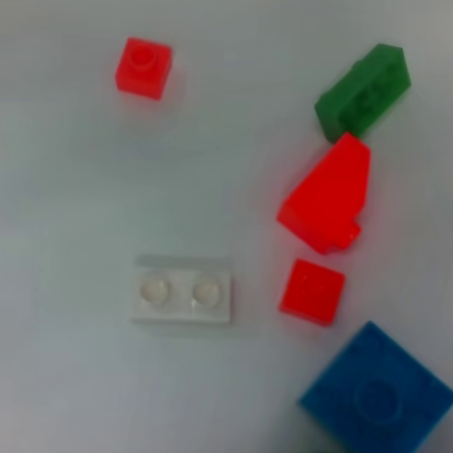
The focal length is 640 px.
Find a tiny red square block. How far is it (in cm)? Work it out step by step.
Position in the image: (315, 285)
Edge pixels: (305, 318), (322, 267)
Span in the image = √((322 - 305)² + (318 - 267)²) = 54 px
Actual span ≈ 1.6 cm
Distance from the camera = focal length × actual span / span in the image = 640 × 1.6 / 54 = 19.0 cm
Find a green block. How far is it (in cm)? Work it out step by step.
Position in the image: (375, 82)
Edge pixels: (325, 132), (403, 53)
Span in the image = √((403 - 325)² + (132 - 53)²) = 111 px
Actual span ≈ 3.4 cm
Distance from the camera = focal length × actual span / span in the image = 640 × 3.4 / 111 = 19.6 cm
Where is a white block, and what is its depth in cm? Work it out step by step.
Position in the image: (172, 292)
Edge pixels: (133, 288), (231, 292)
Span in the image = √((231 - 133)² + (292 - 288)²) = 98 px
Actual span ≈ 3.0 cm
Distance from the camera = focal length × actual span / span in the image = 640 × 3.0 / 98 = 19.6 cm
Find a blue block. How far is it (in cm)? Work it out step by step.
Position in the image: (381, 402)
Edge pixels: (342, 442), (414, 358)
Span in the image = √((414 - 342)² + (442 - 358)²) = 111 px
Actual span ≈ 3.2 cm
Distance from the camera = focal length × actual span / span in the image = 640 × 3.2 / 111 = 18.5 cm
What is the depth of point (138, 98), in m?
0.222
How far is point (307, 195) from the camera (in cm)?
19.5
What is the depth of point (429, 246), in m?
0.204
